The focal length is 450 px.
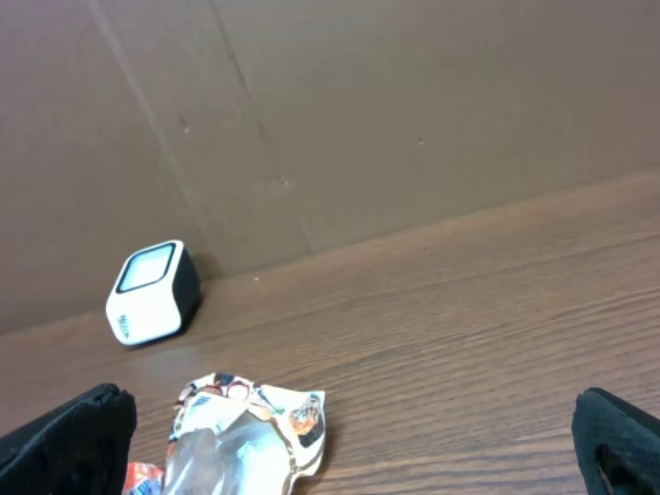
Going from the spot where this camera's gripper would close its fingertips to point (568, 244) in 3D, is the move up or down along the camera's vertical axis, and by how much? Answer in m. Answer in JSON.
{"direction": "up", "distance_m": 0.038}

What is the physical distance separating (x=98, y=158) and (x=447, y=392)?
0.573 meters

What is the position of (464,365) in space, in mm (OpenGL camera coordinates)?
(110, -96, -359)

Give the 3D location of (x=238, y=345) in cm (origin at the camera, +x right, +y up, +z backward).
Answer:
(-10.1, -11.0, -50.9)

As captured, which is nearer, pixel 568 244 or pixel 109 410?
pixel 109 410

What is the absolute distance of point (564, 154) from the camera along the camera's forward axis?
0.557m

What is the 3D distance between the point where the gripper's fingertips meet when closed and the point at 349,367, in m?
0.321

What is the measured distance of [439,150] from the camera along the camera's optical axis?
0.579 m

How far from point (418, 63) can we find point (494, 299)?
30.3 cm

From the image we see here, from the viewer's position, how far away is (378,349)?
0.414 meters

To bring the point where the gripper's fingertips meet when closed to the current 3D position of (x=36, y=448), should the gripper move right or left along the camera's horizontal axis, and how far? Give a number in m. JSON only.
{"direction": "left", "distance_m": 0.052}

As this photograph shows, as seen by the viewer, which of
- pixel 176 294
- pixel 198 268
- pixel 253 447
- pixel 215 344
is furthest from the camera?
pixel 198 268

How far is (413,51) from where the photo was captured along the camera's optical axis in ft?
1.749

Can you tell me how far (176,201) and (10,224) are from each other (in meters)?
0.284

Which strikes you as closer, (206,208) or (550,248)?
(550,248)

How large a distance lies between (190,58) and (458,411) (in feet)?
1.689

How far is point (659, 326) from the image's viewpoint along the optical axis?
31.9cm

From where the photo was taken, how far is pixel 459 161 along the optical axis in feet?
1.908

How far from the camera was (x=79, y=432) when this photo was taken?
3.21 inches

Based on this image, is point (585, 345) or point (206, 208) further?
point (206, 208)

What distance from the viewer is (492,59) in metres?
0.523

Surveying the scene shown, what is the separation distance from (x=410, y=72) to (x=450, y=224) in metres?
0.205

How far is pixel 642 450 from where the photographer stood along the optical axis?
6.9 centimetres

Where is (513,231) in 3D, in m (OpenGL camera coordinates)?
(0.222, 0.019, -0.523)

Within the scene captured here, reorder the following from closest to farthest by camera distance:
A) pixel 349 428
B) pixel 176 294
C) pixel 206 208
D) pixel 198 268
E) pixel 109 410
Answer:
pixel 109 410 → pixel 349 428 → pixel 176 294 → pixel 206 208 → pixel 198 268

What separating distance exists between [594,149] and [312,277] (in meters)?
0.403

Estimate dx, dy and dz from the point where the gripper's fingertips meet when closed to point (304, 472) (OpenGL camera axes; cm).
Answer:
(-2.4, -12.1, -21.4)
